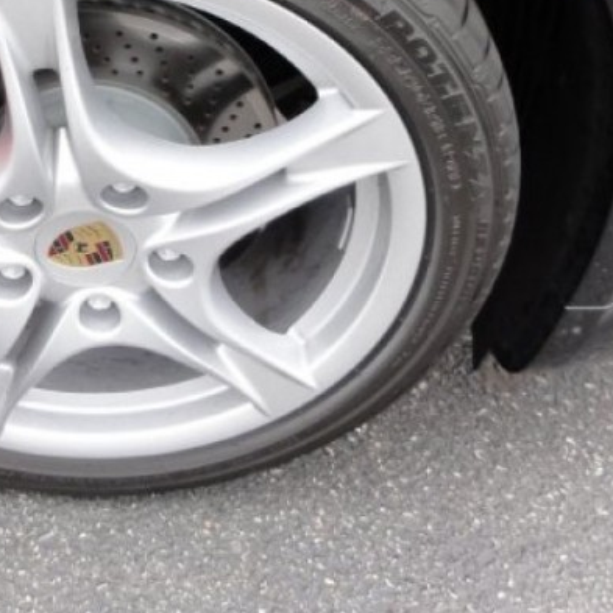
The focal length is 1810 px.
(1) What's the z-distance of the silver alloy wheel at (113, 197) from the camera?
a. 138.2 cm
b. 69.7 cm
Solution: a
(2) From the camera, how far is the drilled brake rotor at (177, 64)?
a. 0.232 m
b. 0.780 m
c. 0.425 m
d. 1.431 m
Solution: d
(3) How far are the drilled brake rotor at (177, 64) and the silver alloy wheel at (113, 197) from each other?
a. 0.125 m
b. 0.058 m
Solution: a
